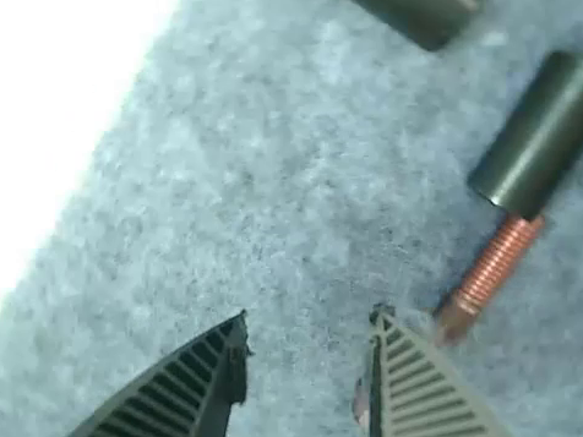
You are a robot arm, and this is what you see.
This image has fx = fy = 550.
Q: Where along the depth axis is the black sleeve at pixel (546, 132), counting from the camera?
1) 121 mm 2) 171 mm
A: 1
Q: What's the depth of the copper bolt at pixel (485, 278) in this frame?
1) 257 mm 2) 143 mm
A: 2
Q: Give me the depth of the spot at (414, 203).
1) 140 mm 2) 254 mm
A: 1
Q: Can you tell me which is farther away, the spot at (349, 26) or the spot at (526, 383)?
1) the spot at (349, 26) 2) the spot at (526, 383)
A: 2
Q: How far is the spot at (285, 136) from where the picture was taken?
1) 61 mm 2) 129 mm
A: 2
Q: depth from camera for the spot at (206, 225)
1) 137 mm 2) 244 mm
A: 1
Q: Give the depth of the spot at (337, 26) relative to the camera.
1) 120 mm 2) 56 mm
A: 1
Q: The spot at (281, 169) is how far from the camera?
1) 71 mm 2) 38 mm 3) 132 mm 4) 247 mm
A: 3
